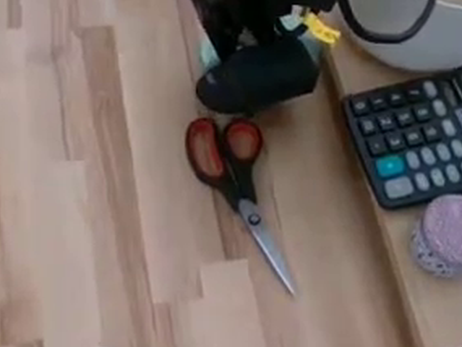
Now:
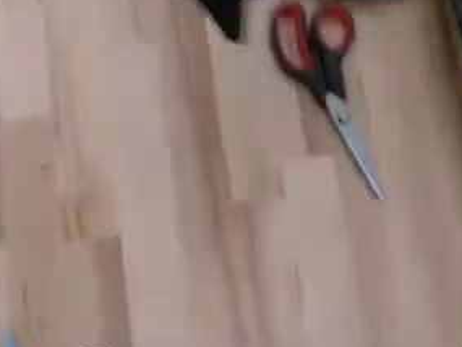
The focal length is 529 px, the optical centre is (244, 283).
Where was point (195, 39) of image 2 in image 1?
[119, 153]
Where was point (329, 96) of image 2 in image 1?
[242, 202]
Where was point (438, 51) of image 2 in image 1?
[341, 163]
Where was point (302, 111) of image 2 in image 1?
[218, 217]
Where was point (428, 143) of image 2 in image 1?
[336, 245]
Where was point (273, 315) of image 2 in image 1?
out of view
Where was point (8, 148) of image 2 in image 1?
out of view
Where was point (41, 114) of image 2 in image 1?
out of view
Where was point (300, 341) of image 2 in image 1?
out of view
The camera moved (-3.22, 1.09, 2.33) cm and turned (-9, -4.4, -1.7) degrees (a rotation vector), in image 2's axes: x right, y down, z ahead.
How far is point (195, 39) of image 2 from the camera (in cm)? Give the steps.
Same point in image 1: (119, 153)
Lens distortion: small
Corrected for the turn = (119, 153) rotated by (9, 4.4, 1.7) degrees = (161, 60)
Shift in x = 161 - 195 = -34 px
Pixels from centre = 161 - 244 = -83 px
Depth = (focal length × move right - pixels from centre × move ahead) / shift = (529 × (-3.22) - (-83) × 2.33) / (-34) = (-1703.38 - (-193.39)) / (-34) = -1509.99 / (-34) = 44.4 cm
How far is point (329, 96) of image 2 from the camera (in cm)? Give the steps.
Same point in image 1: (242, 202)
Lens distortion: small
Corrected for the turn = (242, 202) rotated by (9, 4.4, 1.7) degrees = (287, 114)
Shift in x = 287 - 329 = -42 px
Pixels from centre = 287 - 244 = 43 px
Depth = (focal length × move right - pixels from centre × move ahead) / shift = (529 × (-3.22) - 43 × 2.33) / (-42) = (-1703.38 - 100.19) / (-42) = -1803.57 / (-42) = 42.9 cm
